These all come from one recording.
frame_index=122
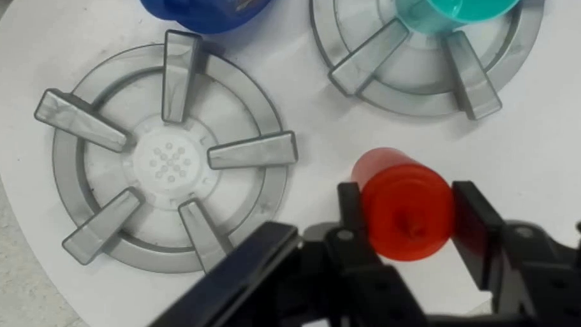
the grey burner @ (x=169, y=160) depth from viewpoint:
27 cm
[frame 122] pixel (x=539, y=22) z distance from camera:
25 cm
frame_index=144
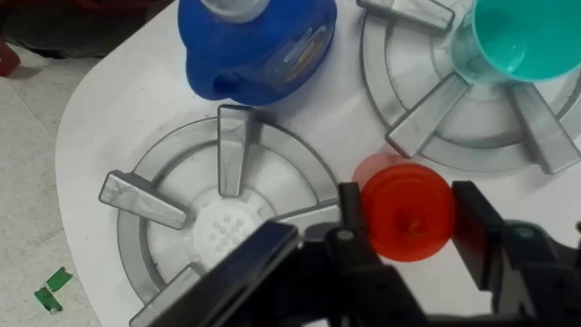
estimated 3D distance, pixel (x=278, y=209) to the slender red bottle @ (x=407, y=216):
11 cm
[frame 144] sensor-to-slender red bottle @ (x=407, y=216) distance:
16 cm
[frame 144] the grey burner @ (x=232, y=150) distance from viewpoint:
25 cm
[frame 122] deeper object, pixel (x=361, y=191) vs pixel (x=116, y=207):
Pixel (x=116, y=207)
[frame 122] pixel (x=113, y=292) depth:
29 cm
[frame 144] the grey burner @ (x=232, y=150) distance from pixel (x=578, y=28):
17 cm
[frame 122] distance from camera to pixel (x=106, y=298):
29 cm
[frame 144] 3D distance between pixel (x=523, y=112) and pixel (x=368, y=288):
17 cm
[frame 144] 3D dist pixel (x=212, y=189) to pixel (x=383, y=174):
13 cm
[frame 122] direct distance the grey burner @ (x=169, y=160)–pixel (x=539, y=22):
22 cm
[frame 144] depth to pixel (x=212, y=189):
27 cm
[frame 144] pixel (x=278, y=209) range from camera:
26 cm
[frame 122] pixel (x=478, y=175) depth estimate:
27 cm
